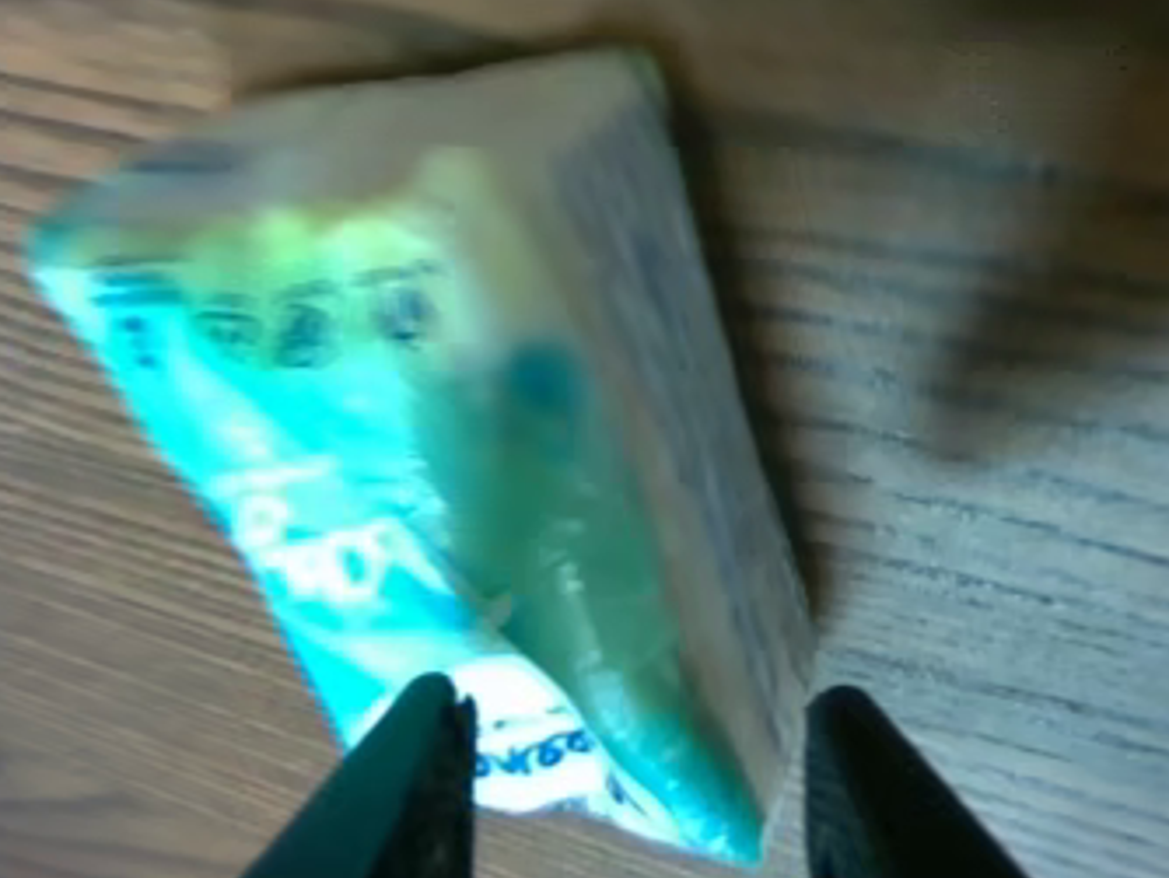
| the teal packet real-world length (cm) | 6.9 |
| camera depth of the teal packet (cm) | 8.2 |
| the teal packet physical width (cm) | 4.7 |
